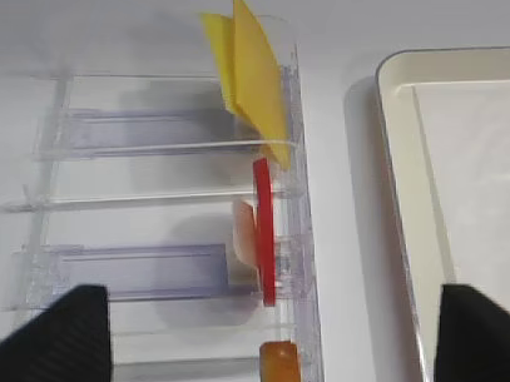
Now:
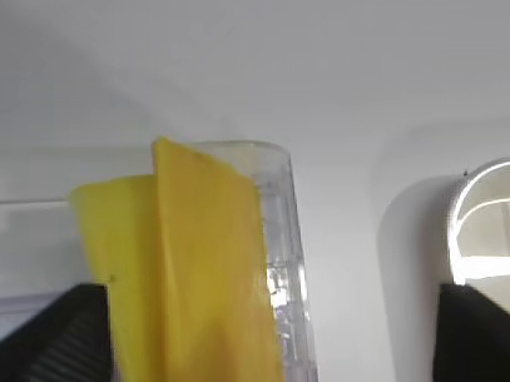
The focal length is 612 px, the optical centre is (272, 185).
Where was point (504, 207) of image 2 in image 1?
[413, 91]
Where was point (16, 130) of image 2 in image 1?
[155, 47]
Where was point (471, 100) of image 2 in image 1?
[397, 45]
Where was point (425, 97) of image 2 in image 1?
[372, 42]
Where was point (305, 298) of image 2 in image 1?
[300, 124]
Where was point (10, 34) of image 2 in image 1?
[156, 8]
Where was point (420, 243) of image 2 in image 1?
[365, 105]
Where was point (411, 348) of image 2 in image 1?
[357, 150]
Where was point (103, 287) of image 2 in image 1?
on the gripper
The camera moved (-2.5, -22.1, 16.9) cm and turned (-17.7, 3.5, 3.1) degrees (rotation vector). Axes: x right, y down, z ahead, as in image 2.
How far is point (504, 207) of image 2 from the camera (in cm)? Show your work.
Match in image 1: (413, 91)
Lens distortion: small
With the camera's turn undone = (413, 91) rotated by (17.7, -3.5, -3.1) degrees = (375, -124)
Parallax in y = -124 - 207 = -331 px
Pixels from centre = -124 - 185 = -309 px
Depth = (focal length * move down - pixels from centre * move ahead) / parallax = (612 * (-22.1) - (-309) * 16.9) / (-331) = (-13525.2 - (-5222.1)) / (-331) = -8303.1 / (-331) = 25.1 cm
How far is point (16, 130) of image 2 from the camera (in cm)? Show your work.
Match in image 1: (155, 47)
Lens distortion: small
With the camera's turn undone = (155, 47) rotated by (17.7, -3.5, -3.1) degrees = (83, -169)
Parallax in y = -169 - 130 = -299 px
Pixels from centre = -169 - 185 = -354 px
Depth = (focal length * move down - pixels from centre * move ahead) / parallax = (612 * (-22.1) - (-354) * 16.9) / (-299) = (-13525.2 - (-5982.6)) / (-299) = -7542.6 / (-299) = 25.2 cm
